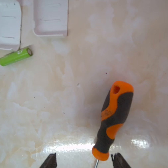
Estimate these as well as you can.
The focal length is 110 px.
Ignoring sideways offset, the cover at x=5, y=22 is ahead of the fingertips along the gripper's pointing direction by 0.101 m.
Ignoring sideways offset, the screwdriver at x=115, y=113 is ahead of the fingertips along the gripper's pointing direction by 0.018 m.
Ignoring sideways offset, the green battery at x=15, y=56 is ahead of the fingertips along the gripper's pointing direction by 0.080 m.
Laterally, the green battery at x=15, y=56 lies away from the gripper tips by 0.081 m to the left.
